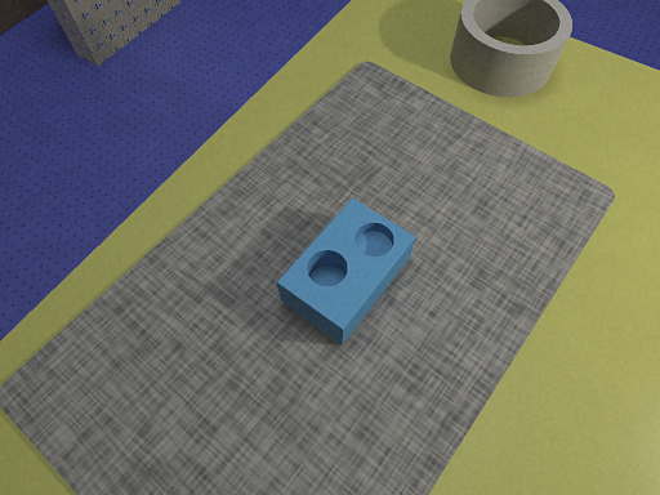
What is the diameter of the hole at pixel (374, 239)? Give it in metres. approx. 0.028 meters
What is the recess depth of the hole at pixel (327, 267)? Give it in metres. approx. 0.023 meters
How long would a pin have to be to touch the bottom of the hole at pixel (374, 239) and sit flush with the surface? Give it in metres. approx. 0.011 meters
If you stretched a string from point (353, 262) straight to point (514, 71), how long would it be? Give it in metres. approx. 0.240 meters
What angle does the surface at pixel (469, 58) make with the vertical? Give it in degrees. approx. 0°
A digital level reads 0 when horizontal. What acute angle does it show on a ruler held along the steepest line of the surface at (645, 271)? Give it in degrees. approx. 0°
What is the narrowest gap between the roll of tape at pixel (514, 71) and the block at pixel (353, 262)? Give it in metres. approx. 0.190 meters
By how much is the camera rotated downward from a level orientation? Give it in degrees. approx. 61°
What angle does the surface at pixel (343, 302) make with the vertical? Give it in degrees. approx. 90°
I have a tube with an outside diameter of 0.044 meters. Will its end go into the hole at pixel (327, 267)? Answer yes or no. no
